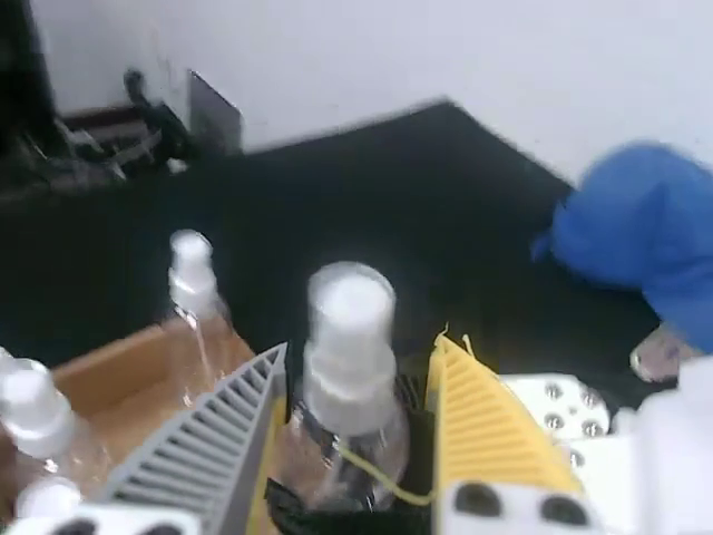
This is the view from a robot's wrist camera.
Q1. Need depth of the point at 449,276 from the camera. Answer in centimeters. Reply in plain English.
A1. Seen from the camera, the point at 449,276 lies at a depth of 50.2 cm.

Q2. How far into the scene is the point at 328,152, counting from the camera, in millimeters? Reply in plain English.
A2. From the viewpoint of this photo, the point at 328,152 is 626 mm away.

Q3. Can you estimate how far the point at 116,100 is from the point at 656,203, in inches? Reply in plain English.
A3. As the crow flies, the point at 656,203 to the point at 116,100 is 80.1 in.

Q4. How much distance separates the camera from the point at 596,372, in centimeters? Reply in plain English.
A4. Relative to the camera, the point at 596,372 sits at a depth of 44.7 cm.

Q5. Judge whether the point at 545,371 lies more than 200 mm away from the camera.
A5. Yep

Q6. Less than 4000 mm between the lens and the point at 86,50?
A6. Yep

